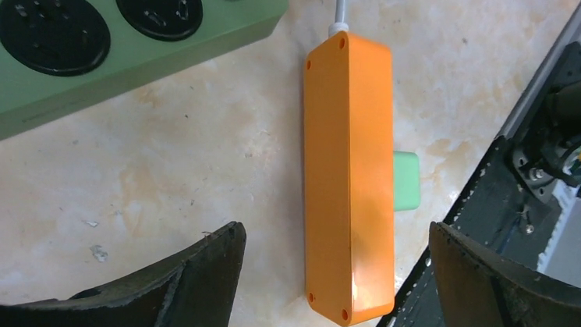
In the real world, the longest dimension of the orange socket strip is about 0.152 metres.
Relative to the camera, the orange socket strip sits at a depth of 0.175 metres.
